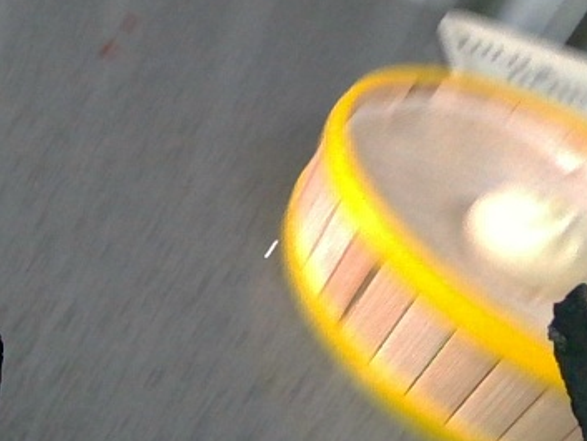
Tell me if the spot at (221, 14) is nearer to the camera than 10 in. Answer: No.
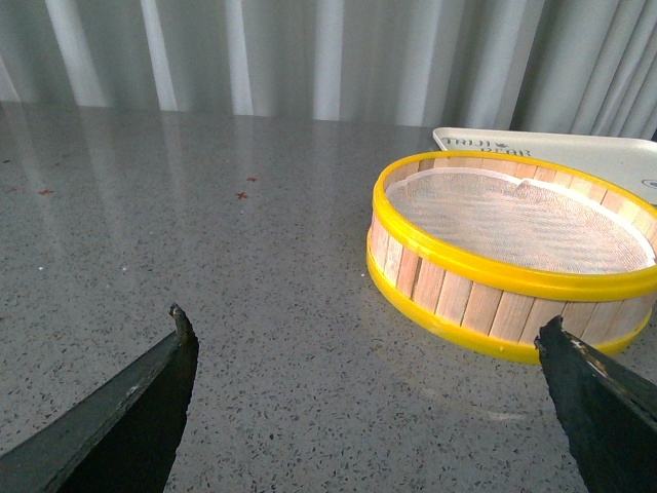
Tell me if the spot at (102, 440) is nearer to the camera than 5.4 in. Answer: Yes.
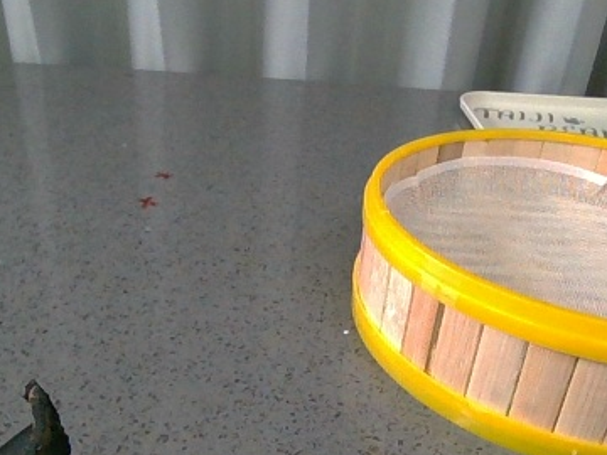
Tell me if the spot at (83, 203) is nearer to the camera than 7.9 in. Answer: No.
